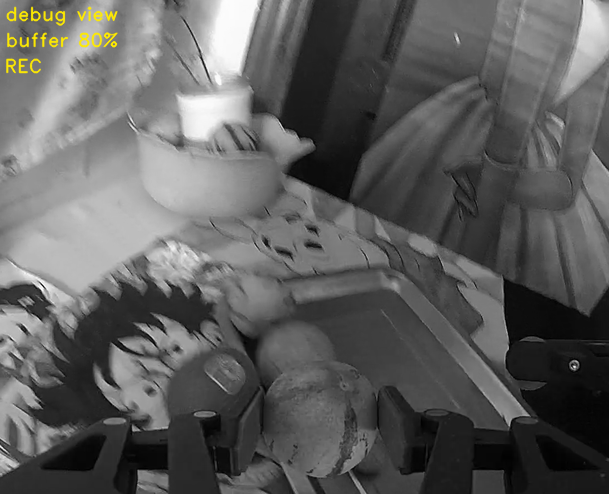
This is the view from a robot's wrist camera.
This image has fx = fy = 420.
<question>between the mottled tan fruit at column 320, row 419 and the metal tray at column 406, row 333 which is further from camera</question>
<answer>the metal tray</answer>
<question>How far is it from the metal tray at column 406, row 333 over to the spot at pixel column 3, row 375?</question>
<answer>approximately 13 inches</answer>
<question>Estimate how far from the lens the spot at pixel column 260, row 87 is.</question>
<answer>approximately 22 inches</answer>
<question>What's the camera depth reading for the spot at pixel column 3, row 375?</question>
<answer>approximately 8 inches</answer>
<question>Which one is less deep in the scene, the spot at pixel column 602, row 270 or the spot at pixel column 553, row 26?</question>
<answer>the spot at pixel column 553, row 26</answer>
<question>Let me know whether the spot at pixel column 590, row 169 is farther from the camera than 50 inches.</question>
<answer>no</answer>
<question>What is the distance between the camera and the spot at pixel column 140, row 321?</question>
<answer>approximately 12 inches</answer>
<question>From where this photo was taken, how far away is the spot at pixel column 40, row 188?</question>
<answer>approximately 15 inches</answer>
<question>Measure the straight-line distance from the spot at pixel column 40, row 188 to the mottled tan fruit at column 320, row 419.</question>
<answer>approximately 17 inches</answer>
